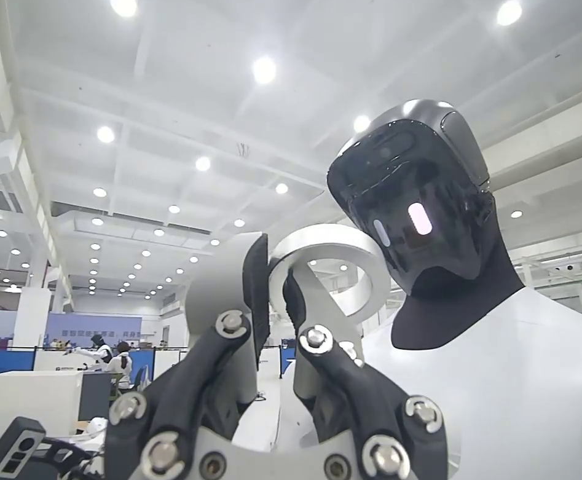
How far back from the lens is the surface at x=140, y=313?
approximately 7.4 m
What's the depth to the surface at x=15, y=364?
approximately 4.5 m
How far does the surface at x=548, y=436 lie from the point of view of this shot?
approximately 0.2 m
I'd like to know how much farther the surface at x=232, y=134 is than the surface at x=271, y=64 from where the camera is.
approximately 1.0 m
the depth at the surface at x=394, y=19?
approximately 3.7 m
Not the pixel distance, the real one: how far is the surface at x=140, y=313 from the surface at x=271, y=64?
approximately 6.6 m
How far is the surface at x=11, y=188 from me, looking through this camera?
approximately 5.1 m
